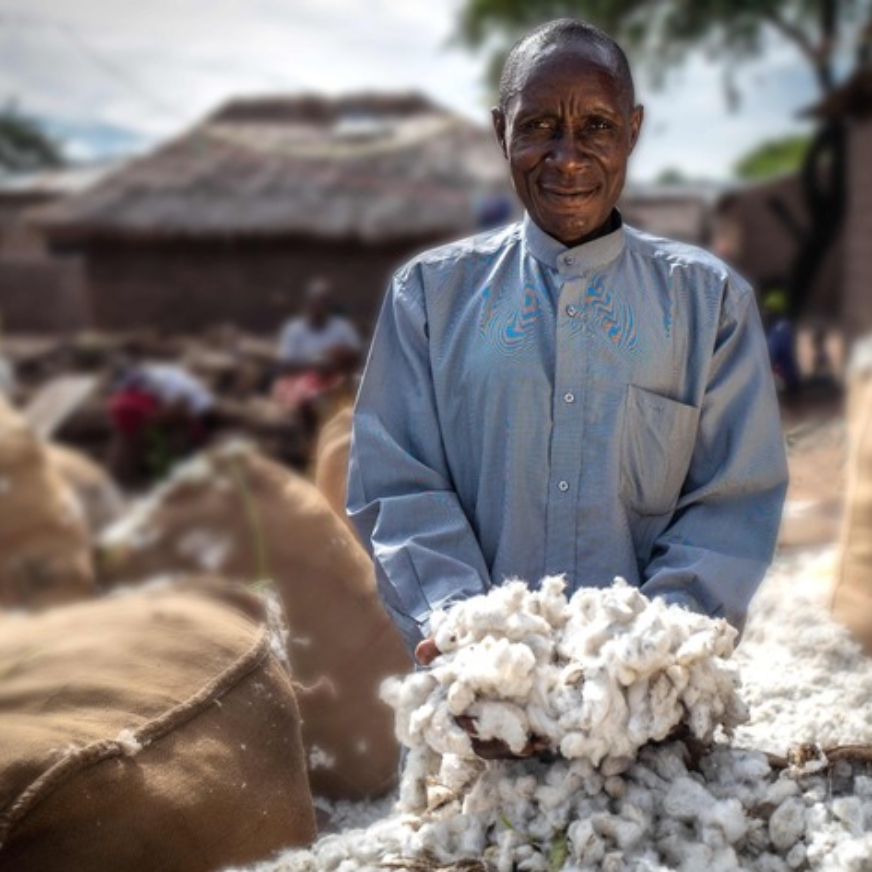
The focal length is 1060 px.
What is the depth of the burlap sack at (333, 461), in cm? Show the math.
Edge pixels: (349, 405), (341, 516)
Actual span ≈ 26.5 cm
Span in pixels = √((349 − 341)² + (516 − 405)²) = 111 px
Distance = focal length × actual span / span in pixels = 1060 × 26.5 / 111 = 253.1 cm
